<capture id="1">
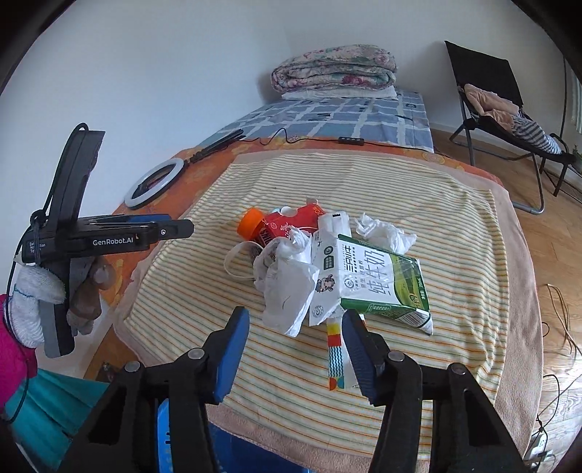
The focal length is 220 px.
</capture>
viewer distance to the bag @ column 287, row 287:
19.5 centimeters
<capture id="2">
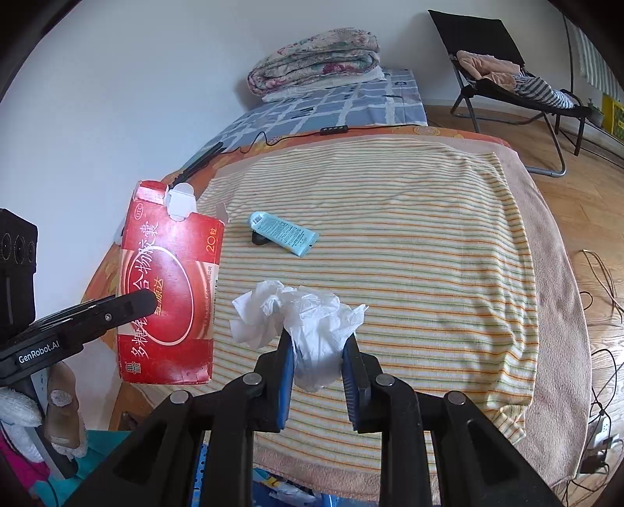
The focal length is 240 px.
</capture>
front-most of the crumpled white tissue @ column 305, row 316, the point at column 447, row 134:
the crumpled white tissue @ column 305, row 316
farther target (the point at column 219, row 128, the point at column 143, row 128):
the point at column 219, row 128
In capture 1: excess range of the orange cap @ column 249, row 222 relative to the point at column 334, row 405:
12.5 centimeters
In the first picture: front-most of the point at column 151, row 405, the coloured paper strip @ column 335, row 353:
the point at column 151, row 405
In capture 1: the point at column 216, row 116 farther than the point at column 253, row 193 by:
56.3 centimeters
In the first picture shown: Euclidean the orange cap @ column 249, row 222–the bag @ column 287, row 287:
14.1 centimeters
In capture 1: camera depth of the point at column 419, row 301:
19.4 centimeters
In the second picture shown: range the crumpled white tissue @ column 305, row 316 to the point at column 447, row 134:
53.5 centimeters
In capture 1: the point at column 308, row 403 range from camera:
18.3 centimeters
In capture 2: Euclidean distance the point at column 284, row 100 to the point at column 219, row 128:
39.1 centimeters
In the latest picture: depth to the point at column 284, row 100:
106.4 centimeters
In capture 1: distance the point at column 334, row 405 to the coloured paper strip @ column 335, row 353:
5.5 centimeters
